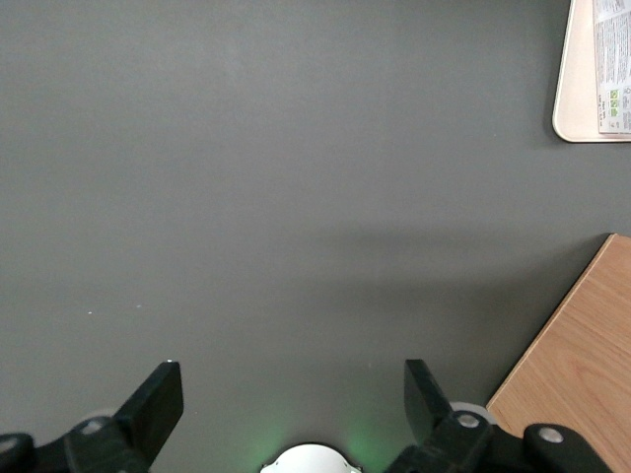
Could you work out the distance between pixel <404, 187> and the tray at pixel <577, 89>? Round it.
Answer:
26 cm
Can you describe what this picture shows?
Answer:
A black gripper is above a mostly empty grey surface, with part of a pale tray holding a printed packet at the top right and a wooden item at the lower right.
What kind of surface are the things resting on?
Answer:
A plain, smooth grey surface
How far is pixel <520, 330> located from pixel <595, 123>? Round it.
Answer:
33 cm
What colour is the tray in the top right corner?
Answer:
The tray is a pale cream colour.
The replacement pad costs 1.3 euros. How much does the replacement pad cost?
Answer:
1.3 euros
